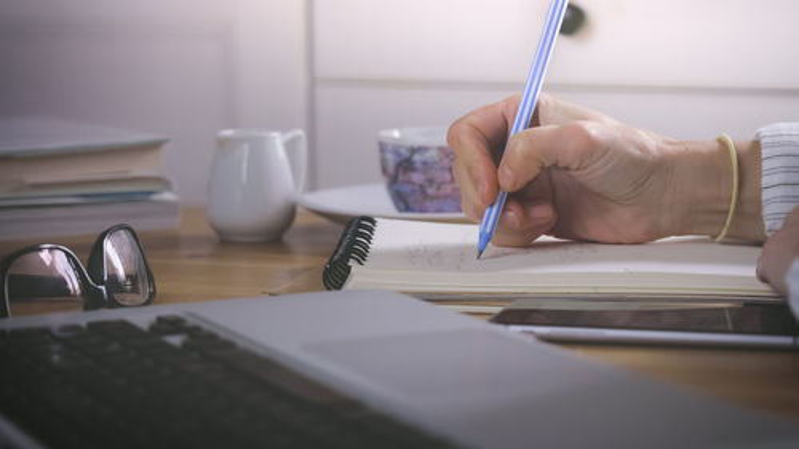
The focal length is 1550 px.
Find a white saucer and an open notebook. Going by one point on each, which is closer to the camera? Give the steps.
White saucer: pixel (363, 205), depth ≈ 100.7 cm
Open notebook: pixel (536, 266), depth ≈ 79.2 cm
Comparison: 79.2 < 100.7
Answer: open notebook
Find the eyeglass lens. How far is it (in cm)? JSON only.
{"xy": [43, 283], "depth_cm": 75.5}
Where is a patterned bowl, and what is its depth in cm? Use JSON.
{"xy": [419, 170], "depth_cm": 97.7}
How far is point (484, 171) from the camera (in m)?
0.864
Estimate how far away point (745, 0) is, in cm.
112.6
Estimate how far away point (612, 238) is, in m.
0.888
